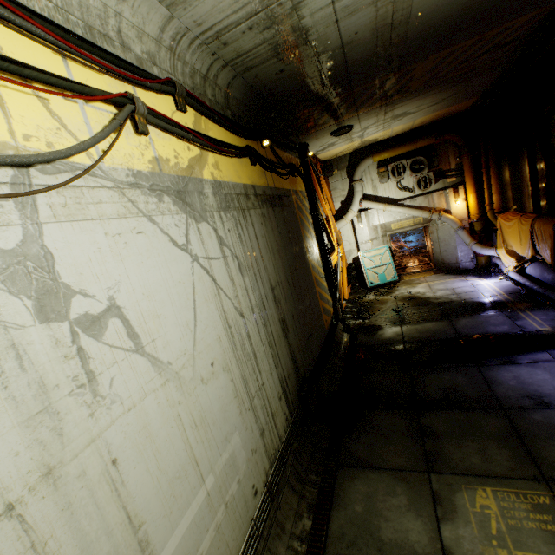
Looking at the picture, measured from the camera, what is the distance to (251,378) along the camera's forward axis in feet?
13.7

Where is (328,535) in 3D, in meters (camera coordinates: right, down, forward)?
(0.73, 3.73, 4.02)

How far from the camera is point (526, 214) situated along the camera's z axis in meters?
10.2

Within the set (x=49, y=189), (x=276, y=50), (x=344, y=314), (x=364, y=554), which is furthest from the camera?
(x=344, y=314)

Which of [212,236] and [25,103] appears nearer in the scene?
[25,103]

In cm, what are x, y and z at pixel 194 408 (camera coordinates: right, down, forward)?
(-90, 142, 301)

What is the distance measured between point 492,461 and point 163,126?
6805 millimetres

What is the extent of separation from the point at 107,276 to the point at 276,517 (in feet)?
13.7

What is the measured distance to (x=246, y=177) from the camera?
5363mm

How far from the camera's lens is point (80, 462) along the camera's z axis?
1.93 metres

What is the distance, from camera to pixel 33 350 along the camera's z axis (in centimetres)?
181

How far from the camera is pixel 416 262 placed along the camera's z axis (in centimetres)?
1716

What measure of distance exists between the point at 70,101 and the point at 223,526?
4469mm

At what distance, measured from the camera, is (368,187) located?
48.0 ft

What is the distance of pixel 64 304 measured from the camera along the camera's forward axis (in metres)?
2.03

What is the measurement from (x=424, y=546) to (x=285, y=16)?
7.31 metres

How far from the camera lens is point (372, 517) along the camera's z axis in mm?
4094

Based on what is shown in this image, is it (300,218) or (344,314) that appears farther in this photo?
(344,314)

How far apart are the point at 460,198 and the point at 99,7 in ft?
48.2

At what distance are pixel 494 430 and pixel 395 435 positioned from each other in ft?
5.45

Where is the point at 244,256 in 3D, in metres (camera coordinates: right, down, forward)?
(-0.55, -0.36, 4.71)

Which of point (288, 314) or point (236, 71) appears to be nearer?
point (236, 71)

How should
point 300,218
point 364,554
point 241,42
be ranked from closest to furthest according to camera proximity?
point 364,554, point 241,42, point 300,218
